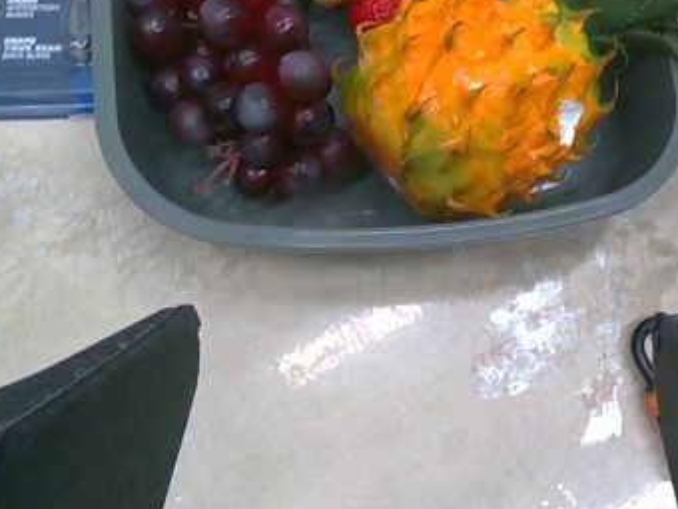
The distance between the lens and the point at [260, 416] is 351 mm.
The distance between the lens and the point at [194, 202] is 360 mm.
Between the point at [489, 136] and the point at [104, 250], the object deeper in the scene is the point at [104, 250].
